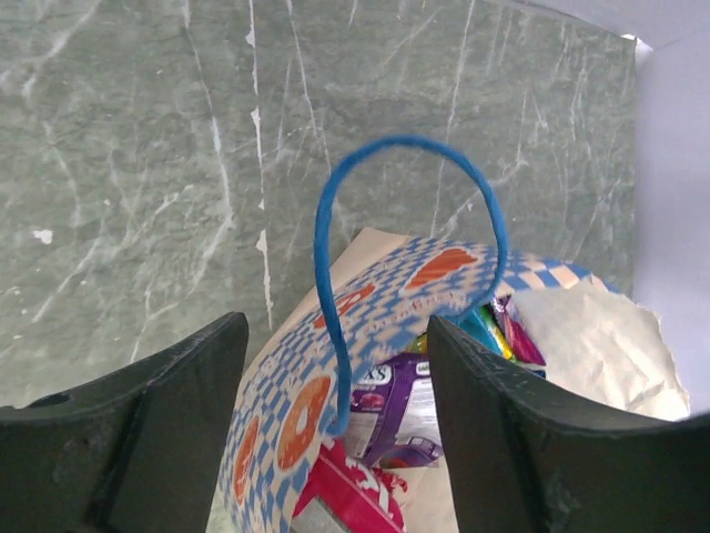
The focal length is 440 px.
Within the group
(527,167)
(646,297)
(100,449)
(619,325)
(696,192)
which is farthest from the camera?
(646,297)

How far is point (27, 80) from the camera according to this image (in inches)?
13.15

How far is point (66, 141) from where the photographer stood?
34.7cm

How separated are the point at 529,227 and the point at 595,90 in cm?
23.9

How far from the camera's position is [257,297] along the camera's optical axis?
0.425m

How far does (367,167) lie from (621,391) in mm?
312

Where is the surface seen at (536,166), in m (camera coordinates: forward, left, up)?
(0.583, -0.246, 0.140)

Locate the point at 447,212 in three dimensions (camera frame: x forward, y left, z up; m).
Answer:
(0.521, -0.112, 0.068)

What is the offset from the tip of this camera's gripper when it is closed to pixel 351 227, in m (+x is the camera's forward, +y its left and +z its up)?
(0.316, 0.004, 0.064)

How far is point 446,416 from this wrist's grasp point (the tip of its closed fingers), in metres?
0.046

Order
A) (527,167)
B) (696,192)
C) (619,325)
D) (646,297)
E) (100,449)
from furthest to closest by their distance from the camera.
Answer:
(646,297) → (696,192) → (527,167) → (619,325) → (100,449)

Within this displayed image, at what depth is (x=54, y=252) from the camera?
0.348 m

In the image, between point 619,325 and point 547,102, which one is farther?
point 547,102

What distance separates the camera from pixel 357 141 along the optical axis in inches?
18.22

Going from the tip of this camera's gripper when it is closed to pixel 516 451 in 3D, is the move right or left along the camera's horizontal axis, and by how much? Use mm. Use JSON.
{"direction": "right", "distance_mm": 24}

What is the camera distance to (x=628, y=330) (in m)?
0.313

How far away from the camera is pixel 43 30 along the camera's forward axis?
33.7cm

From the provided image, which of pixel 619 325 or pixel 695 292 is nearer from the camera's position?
pixel 619 325

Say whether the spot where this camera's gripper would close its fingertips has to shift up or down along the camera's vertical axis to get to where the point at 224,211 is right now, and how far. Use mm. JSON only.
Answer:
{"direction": "up", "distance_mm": 73}

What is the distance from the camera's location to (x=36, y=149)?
33.9 centimetres

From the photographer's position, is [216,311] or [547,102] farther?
[547,102]

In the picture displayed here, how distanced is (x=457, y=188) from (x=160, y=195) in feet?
1.088

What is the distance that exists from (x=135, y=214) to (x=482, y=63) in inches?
17.07

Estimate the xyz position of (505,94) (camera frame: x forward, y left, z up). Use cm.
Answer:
(55.2, -19.4, 22.3)

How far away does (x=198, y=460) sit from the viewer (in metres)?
0.104

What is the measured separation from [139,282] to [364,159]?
25.2 centimetres

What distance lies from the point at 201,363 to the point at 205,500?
0.038m
